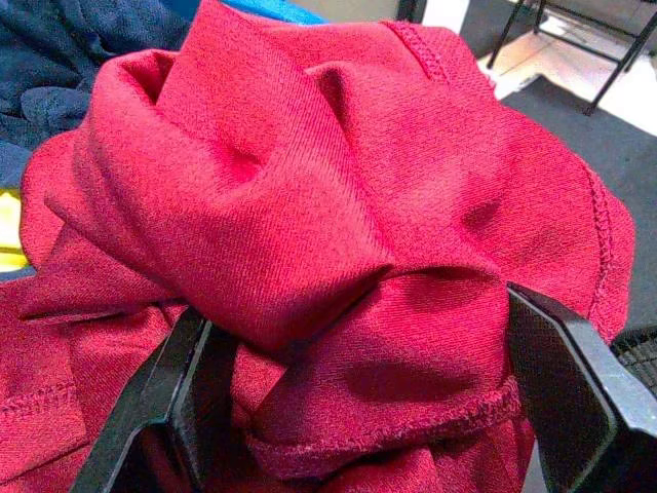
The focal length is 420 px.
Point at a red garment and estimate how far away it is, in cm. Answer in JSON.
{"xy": [309, 206], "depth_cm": 6.9}
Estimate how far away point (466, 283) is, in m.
0.085
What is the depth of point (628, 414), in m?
0.064
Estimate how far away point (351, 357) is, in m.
0.080
